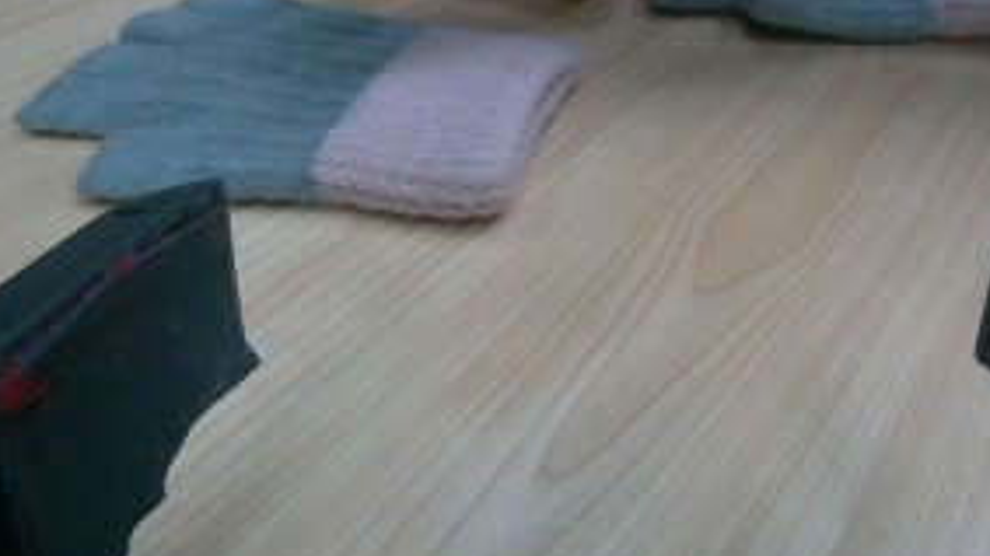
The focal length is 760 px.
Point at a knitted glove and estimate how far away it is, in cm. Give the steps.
Position in the image: (323, 106)
Endpoints: (52, 86), (548, 115)
Span in pixels = √((548 − 52)² + (115 − 86)²) = 497 px
True span ≈ 15.4 cm
Depth = focal length × true span ÷ span in pixels = 760 × 15.4 ÷ 497 = 23.5 cm
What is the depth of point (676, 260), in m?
0.184
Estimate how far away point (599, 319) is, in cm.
16.9
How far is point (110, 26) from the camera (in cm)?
28.3
